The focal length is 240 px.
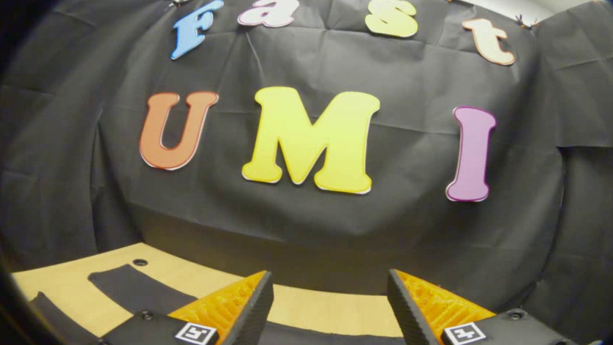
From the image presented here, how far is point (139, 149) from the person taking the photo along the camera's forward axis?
69.2cm

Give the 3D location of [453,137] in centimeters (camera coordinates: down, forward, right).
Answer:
(-11.5, 55.5, 40.6)

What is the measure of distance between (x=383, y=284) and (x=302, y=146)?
517mm

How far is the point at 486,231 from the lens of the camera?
0.544 m

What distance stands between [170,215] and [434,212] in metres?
0.801

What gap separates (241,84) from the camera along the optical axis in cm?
67.3

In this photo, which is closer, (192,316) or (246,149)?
(192,316)

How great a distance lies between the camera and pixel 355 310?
1.704 feet

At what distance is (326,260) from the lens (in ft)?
2.002

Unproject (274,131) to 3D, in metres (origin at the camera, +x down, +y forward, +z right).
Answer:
(-0.129, 0.641, -0.090)

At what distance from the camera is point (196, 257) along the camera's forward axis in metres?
0.685

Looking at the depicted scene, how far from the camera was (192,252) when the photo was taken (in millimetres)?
681

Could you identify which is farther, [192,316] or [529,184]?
[529,184]

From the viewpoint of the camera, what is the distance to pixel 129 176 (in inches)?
27.20

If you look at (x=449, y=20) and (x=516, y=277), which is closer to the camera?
(x=516, y=277)

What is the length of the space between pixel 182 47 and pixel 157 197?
2.078ft

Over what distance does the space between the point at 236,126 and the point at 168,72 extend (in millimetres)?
418
